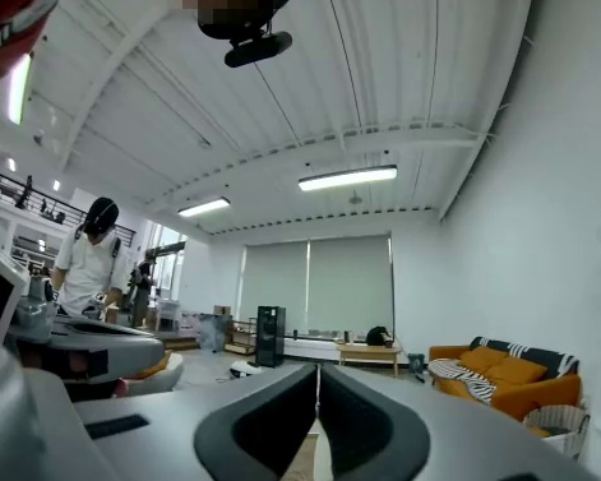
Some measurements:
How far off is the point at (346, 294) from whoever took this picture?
346.7 centimetres.
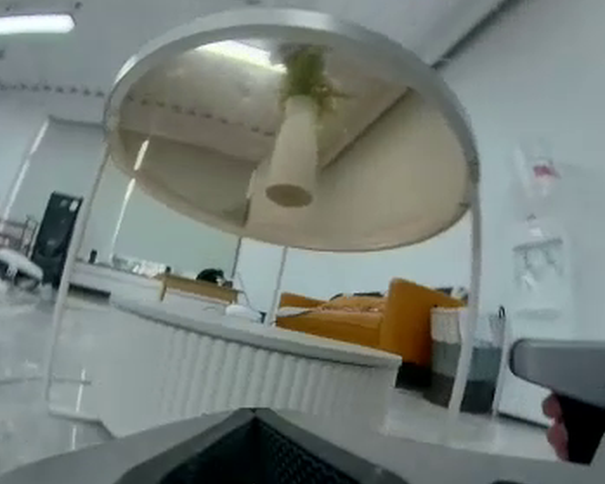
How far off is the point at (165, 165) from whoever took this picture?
37.0 centimetres.
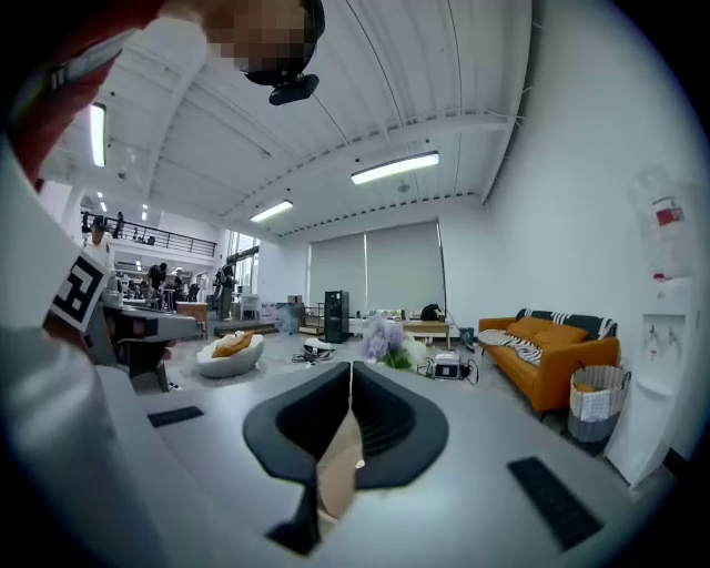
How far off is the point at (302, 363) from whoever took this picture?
208.4 centimetres.
